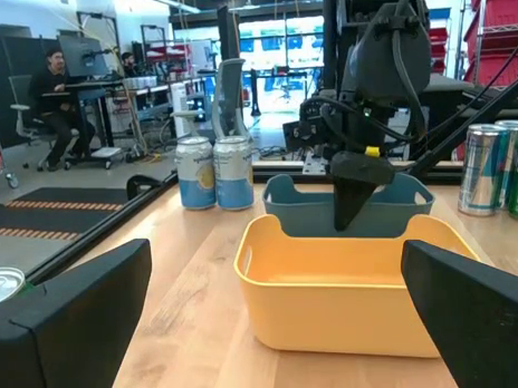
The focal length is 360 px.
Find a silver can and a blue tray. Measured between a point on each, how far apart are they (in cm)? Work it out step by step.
Silver can: at (232, 171), depth ≈ 62.0 cm
Blue tray: at (301, 210), depth ≈ 42.3 cm
Difference across the image ≈ 10.7 cm
Depth difference = 62.0 - 42.3 = 19.7 cm
Distance = √(difference across the image² + depth difference²) = √(10.7² + 19.7²) = 22.4 cm
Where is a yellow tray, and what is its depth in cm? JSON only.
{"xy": [329, 303], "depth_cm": 28.9}
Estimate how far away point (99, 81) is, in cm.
402.6
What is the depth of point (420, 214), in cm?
40.7
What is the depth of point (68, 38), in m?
3.886
